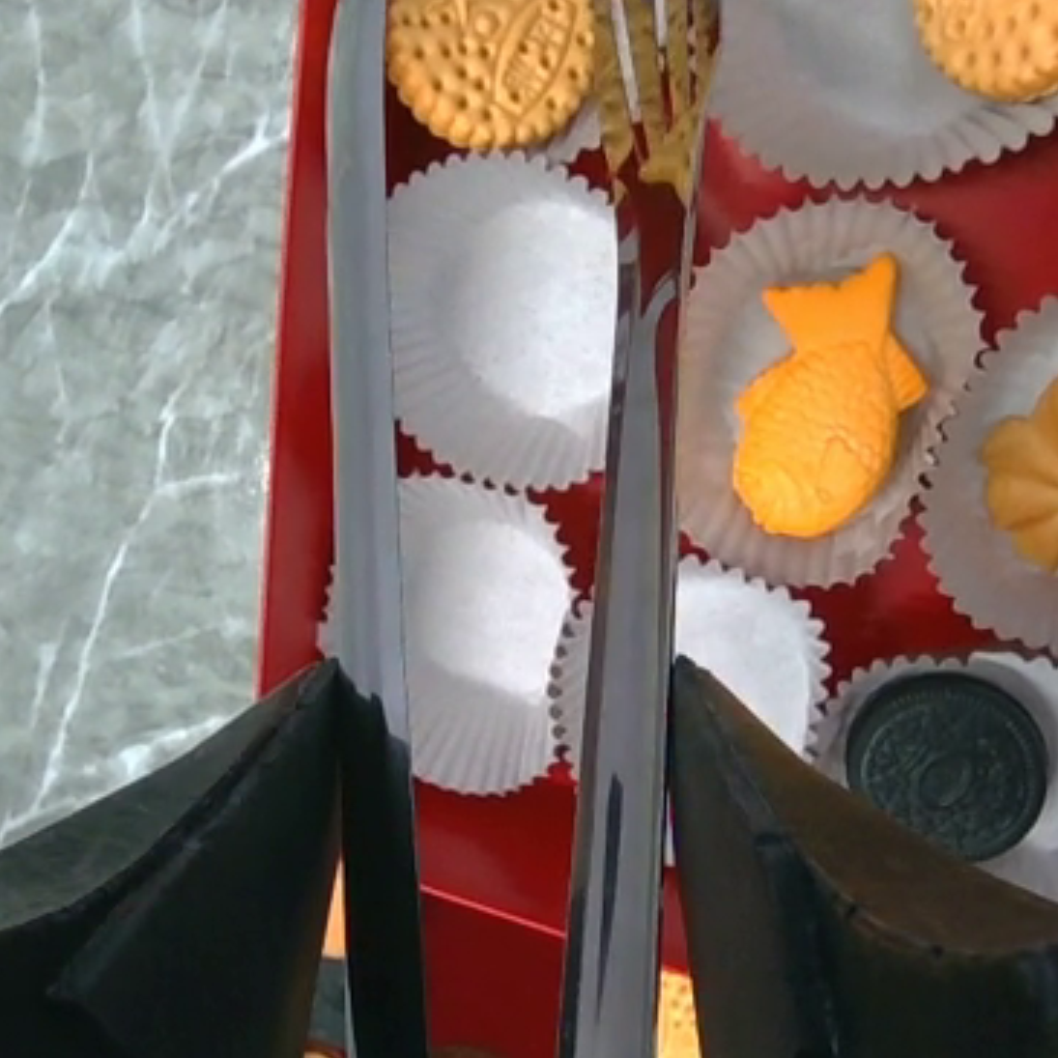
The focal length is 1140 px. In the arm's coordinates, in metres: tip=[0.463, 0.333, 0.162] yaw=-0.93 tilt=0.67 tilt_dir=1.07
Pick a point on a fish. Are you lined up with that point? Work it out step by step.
Fish: pixel (818, 444)
Spot straight below the gripper: (696, 492)
Error right in the image ~ 0.026 m
Error up in the image ~ 0.012 m
Image right, in the arm's axes = (cos(yaw), sin(yaw)) = (cos(-0.93), sin(-0.93)) = (0.598, -0.802)
Image up, in the arm's axes = (-sin(yaw), cos(yaw)) = (0.802, 0.598)
Move = error right * image right + error up * image up = 0.026 * (0.598, -0.802) + 0.012 * (0.802, 0.598) = (0.025, -0.014) m
Target = tip + move = (0.463, 0.333) + (0.025, -0.014) = (0.488, 0.319) m
Length of the move = sqrt(0.025**2 + (-0.014)**2) = 0.029 m
Lined up (within 0.02 m)? 0.029 >= 0.02, so no
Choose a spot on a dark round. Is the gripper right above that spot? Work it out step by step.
Dark round: pixel (946, 749)
Spot straight below the gripper: (696, 492)
Error right in the image ~ 0.059 m
Error up in the image ~ -0.058 m
Image right, in the arm's axes = (cos(yaw), sin(yaw)) = (cos(-0.93), sin(-0.93)) = (0.598, -0.802)
Image up, in the arm's axes = (-sin(yaw), cos(yaw)) = (0.802, 0.598)
Move = error right * image right + error up * image up = 0.059 * (0.598, -0.802) + (-0.058) * (0.802, 0.598) = (-0.011, -0.082) m
Target = tip + move = (0.463, 0.333) + (-0.011, -0.082) = (0.452, 0.251) m
Length of the move = sqrt((-0.011)**2 + (-0.082)**2) = 0.083 m
Lined up (within 0.02 m)? 0.083 >= 0.02, so no
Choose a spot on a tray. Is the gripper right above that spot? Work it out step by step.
Tray: pixel (497, 856)
Spot straight below the gripper: (696, 492)
Error right in the image ~ -0.041 m
Error up in the image ~ -0.089 m
Image right, in the arm's axes = (cos(yaw), sin(yaw)) = (cos(-0.93), sin(-0.93)) = (0.598, -0.802)
Image up, in the arm's axes = (-sin(yaw), cos(yaw)) = (0.802, 0.598)
Move = error right * image right + error up * image up = -0.041 * (0.598, -0.802) + (-0.089) * (0.802, 0.598) = (-0.096, -0.020) m
Target = tip + move = (0.463, 0.333) + (-0.096, -0.020) = (0.367, 0.313) m
Length of the move = sqrt((-0.096)**2 + (-0.020)**2) = 0.098 m
Lined up (within 0.02 m)? 0.098 >= 0.02, so no
